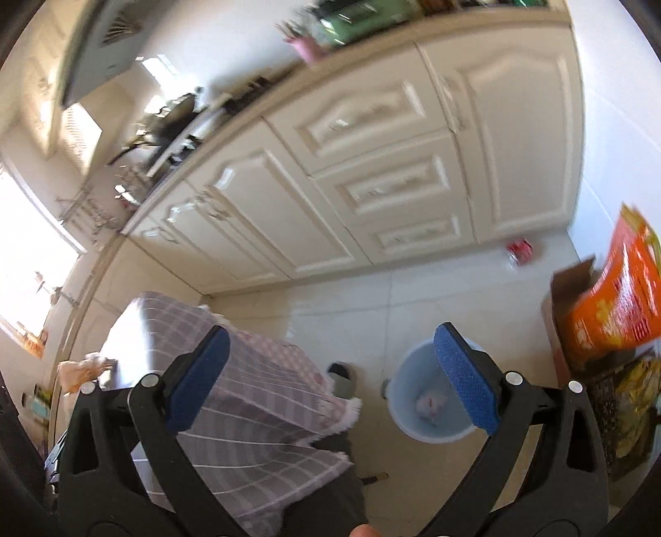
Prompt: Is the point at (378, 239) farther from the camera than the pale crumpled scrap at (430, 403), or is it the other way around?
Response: the point at (378, 239)

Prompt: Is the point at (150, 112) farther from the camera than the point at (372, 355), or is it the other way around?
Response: the point at (150, 112)

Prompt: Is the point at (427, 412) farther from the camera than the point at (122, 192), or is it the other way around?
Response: the point at (122, 192)

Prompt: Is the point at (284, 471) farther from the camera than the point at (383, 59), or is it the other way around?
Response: the point at (383, 59)

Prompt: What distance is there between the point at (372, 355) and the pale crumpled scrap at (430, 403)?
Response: 29.4 cm

